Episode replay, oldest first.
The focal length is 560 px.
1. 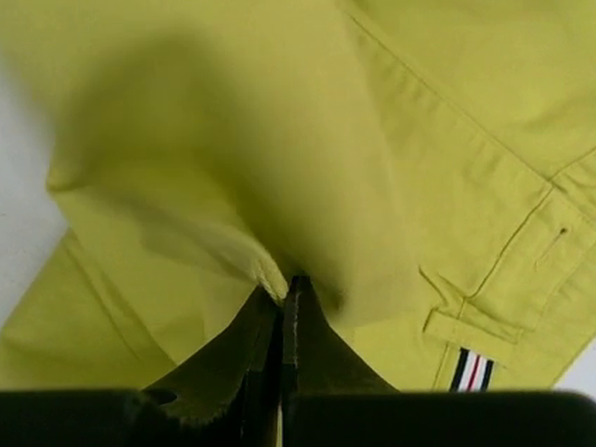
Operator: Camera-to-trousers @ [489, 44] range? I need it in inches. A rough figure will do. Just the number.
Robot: 11
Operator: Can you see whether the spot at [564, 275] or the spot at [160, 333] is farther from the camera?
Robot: spot at [564, 275]
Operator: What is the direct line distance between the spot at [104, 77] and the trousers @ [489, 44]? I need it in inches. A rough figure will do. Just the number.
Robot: 7
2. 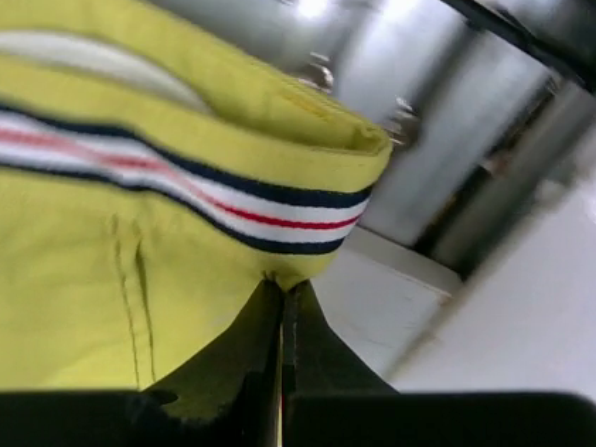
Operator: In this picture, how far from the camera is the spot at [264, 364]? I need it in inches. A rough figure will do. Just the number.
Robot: 3
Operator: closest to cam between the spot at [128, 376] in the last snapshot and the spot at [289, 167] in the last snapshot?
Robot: spot at [289, 167] in the last snapshot
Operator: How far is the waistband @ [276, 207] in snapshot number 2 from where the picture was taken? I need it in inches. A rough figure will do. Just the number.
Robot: 6
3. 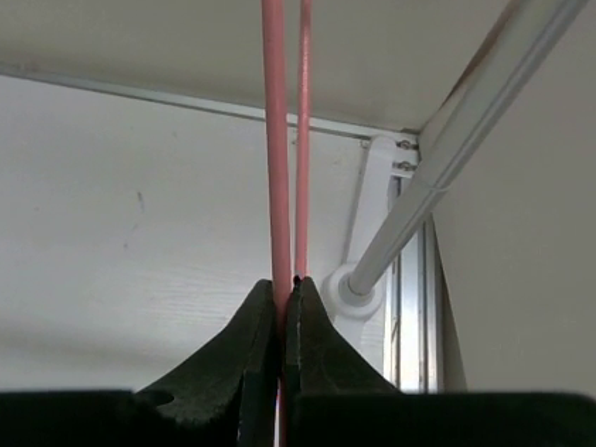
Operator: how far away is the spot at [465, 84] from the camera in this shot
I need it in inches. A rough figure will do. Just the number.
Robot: 23
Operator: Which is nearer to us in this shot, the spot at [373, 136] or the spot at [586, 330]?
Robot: spot at [586, 330]
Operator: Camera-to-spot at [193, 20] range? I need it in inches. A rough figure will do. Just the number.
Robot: 21
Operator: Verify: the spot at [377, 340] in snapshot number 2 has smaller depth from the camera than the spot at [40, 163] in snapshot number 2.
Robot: No.
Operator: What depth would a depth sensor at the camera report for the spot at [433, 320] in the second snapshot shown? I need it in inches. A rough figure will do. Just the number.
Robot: 8
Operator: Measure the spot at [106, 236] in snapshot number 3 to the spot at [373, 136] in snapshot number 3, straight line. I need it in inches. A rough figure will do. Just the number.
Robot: 12
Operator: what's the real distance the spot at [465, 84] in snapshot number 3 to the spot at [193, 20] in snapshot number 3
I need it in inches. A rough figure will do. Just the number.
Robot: 11
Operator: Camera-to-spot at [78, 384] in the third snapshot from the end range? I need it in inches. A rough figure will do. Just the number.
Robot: 11
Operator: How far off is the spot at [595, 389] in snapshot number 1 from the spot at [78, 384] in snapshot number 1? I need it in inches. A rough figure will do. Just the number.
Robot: 11
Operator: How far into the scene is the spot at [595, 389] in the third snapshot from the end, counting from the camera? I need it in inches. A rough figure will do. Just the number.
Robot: 12
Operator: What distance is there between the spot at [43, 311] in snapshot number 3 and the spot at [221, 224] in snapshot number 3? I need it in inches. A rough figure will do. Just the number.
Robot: 7
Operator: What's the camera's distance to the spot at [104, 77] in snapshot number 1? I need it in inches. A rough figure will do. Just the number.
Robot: 10
